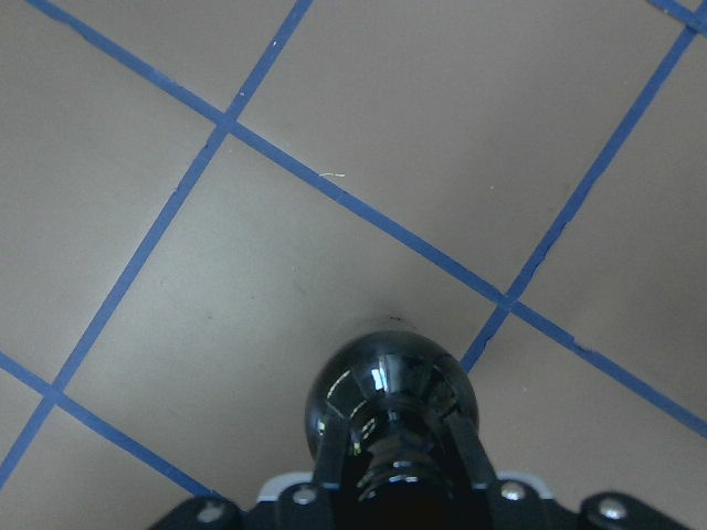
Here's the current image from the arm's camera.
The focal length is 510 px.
Could you work out the distance between the point at (157, 64) and the point at (134, 224)?
A) 118 millimeters B) 62 millimeters
Answer:
A
Please tell me the depth of the point at (157, 64) as seen from the camera.
A) 1533 millimeters B) 3115 millimeters C) 754 millimeters D) 371 millimeters
Answer:
D
Along the viewing direction, how far away is the point at (681, 208)?
A) 171 millimeters B) 361 millimeters
Answer:
B
Can you tell how far the point at (134, 224) is from the camera?
A) 374 millimeters B) 687 millimeters
Answer:
A
I'd like the distance from the camera to the point at (95, 267).
A) 1035 millimeters B) 376 millimeters C) 738 millimeters D) 527 millimeters
Answer:
B
What depth would a depth sensor at the camera report for the point at (255, 157)?
A) 636 millimeters B) 370 millimeters
Answer:
B
i need the depth for the point at (477, 194)
A) 365 millimeters B) 221 millimeters
Answer:
A
